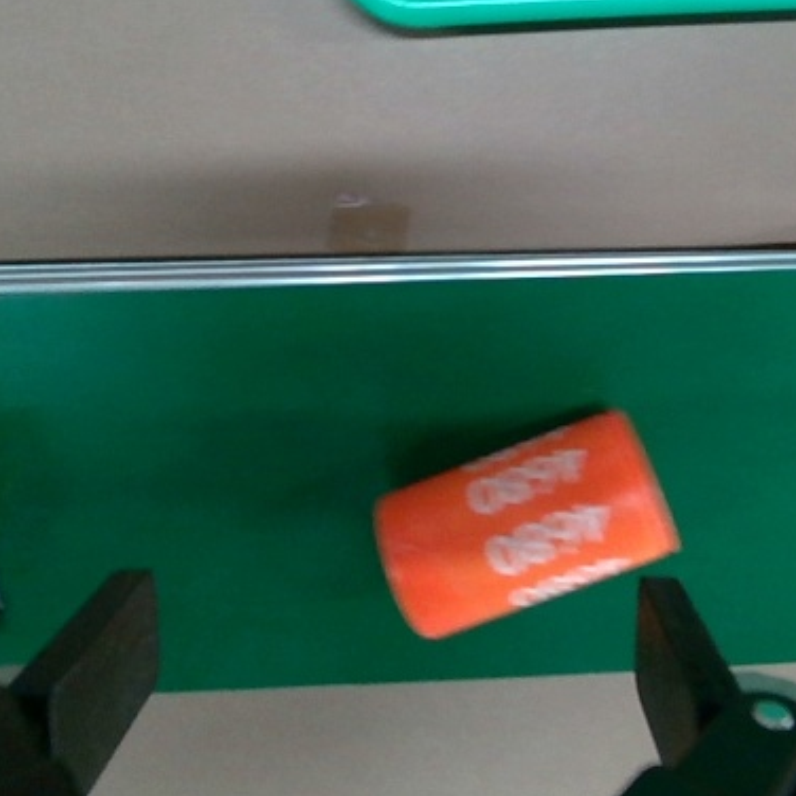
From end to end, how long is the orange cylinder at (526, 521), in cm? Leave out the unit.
8.2
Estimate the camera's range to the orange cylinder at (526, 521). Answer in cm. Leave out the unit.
23.3
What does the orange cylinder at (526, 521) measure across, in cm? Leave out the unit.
4.4
